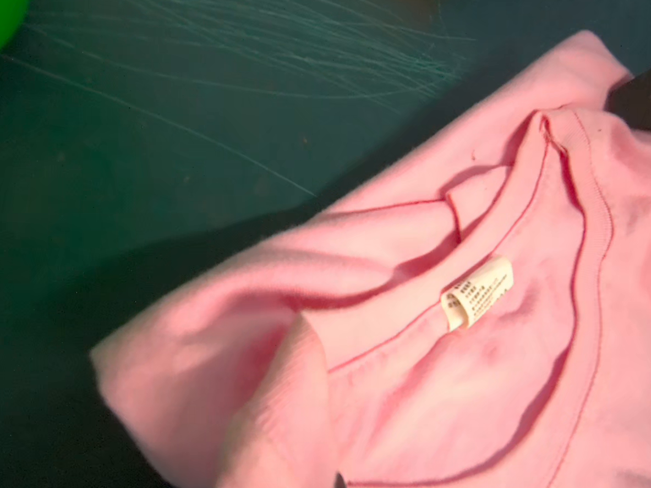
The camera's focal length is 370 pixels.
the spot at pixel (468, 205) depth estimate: 14.4 cm
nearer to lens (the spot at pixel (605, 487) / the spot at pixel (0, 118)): The spot at pixel (0, 118)
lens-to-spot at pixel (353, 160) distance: 13.6 cm
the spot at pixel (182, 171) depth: 10.5 cm
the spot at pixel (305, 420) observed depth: 7.6 cm
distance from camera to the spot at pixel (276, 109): 12.5 cm
